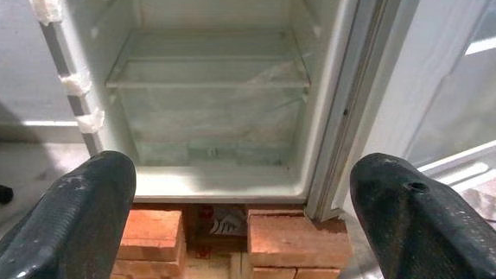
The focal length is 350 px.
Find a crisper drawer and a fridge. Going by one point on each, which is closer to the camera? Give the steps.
Crisper drawer: pixel (243, 125), depth ≈ 72.1 cm
Fridge: pixel (243, 86), depth ≈ 65.4 cm
Depths: 65.4 < 72.1
Closer: fridge
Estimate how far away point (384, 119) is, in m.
0.518
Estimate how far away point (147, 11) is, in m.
0.797
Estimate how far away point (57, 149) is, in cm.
115.4
